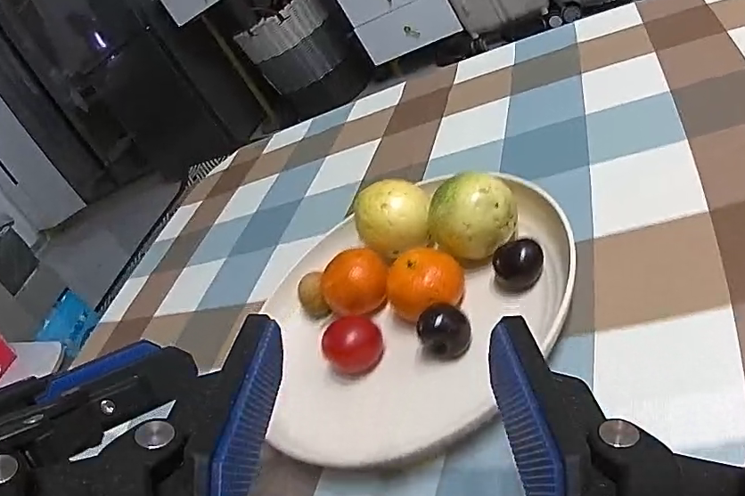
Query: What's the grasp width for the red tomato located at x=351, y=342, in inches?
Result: Somewhere near 1.3 inches.
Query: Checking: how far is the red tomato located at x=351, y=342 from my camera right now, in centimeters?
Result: Looks like 27.9 centimeters.
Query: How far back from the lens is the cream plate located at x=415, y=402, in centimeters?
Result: The depth is 25.3 centimeters.
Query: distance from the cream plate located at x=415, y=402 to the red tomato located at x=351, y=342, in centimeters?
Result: About 4.8 centimeters, straight-line.
